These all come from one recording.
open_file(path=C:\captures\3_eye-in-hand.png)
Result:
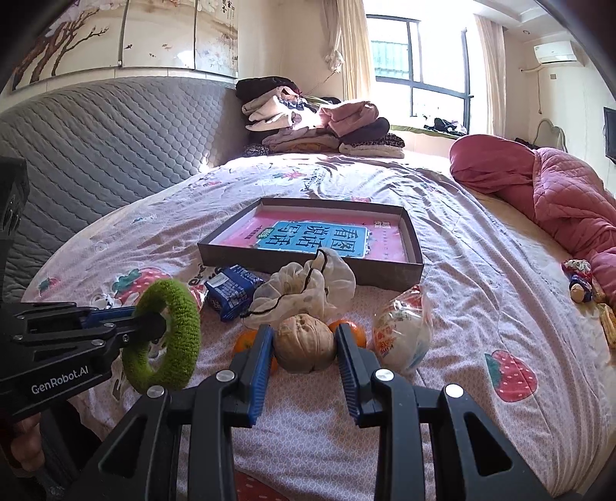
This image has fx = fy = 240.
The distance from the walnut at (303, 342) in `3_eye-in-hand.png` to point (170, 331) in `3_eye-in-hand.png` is 0.074 m.
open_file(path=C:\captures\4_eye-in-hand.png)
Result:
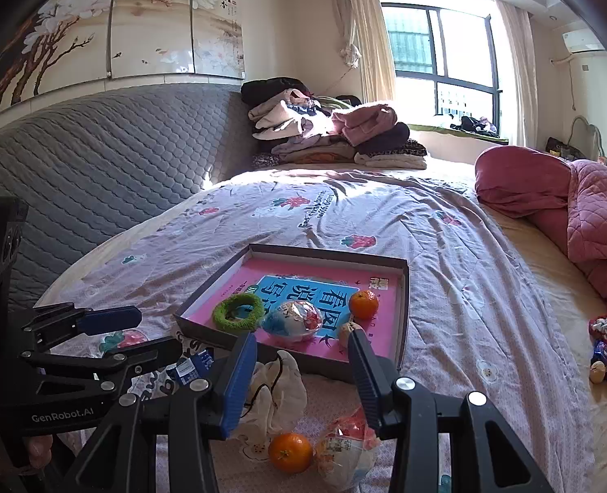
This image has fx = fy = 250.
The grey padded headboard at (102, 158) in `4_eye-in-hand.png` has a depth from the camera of 0.627 m.
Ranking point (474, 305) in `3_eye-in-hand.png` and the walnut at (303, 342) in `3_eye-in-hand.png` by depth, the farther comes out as point (474, 305) in `3_eye-in-hand.png`.
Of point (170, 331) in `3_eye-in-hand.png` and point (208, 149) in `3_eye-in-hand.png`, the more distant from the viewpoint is point (208, 149) in `3_eye-in-hand.png`.
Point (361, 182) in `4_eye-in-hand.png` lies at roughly 0.870 m from the camera.
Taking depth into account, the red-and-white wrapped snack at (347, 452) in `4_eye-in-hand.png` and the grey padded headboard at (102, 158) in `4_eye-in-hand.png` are 1.002 m apart.
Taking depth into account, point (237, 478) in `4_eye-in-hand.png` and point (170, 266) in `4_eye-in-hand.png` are 0.444 m apart.
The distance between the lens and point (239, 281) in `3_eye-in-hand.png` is 0.244 m.
